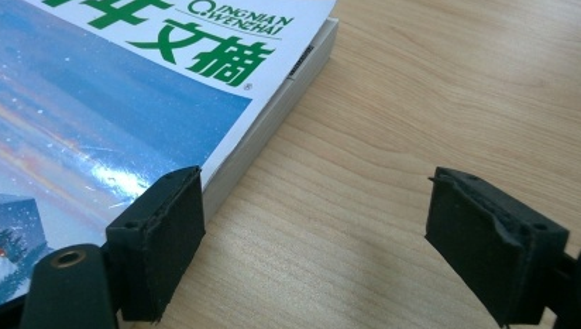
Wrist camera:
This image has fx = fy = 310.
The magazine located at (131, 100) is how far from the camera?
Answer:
It's roughly 12.9 centimetres from the lens.
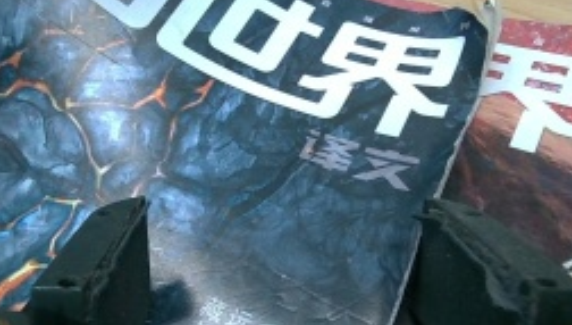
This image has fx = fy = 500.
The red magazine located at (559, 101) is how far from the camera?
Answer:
It's roughly 14.2 centimetres from the lens.
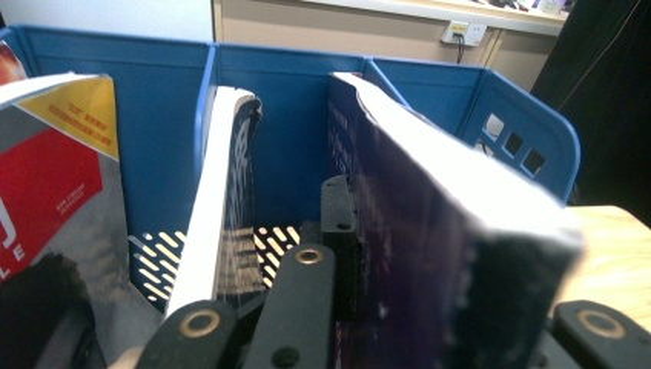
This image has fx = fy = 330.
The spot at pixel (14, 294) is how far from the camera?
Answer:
It's roughly 13.2 centimetres from the lens.
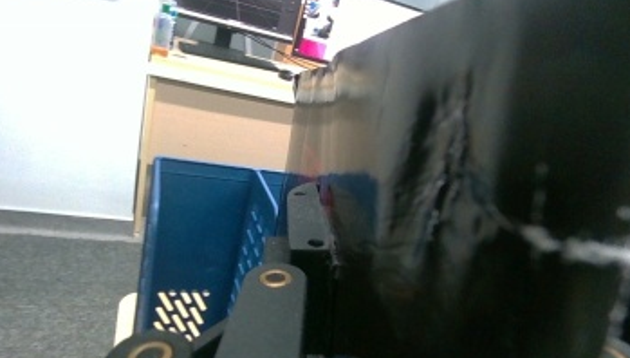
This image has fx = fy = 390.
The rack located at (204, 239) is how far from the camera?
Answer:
It's roughly 34.9 centimetres from the lens.
